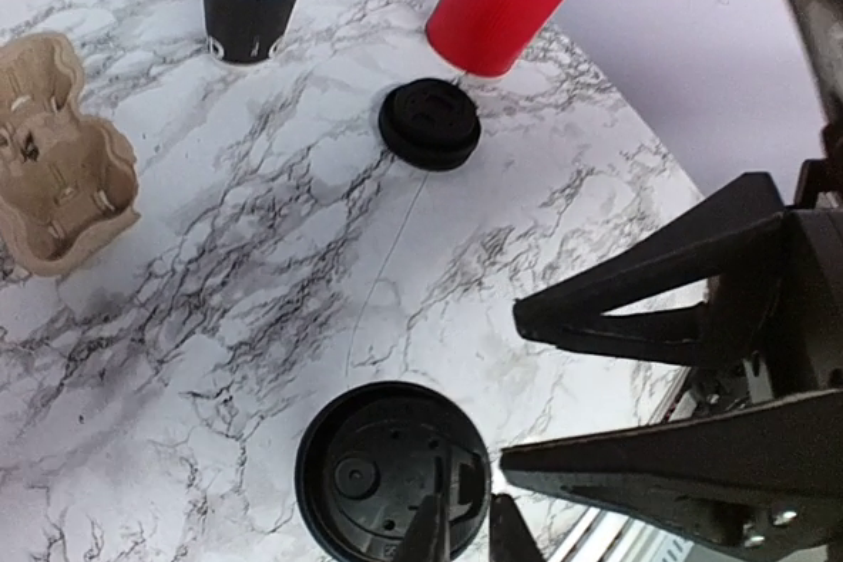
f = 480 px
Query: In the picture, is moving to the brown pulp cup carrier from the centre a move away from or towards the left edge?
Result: Towards
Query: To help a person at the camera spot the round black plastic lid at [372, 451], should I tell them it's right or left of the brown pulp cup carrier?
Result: Right
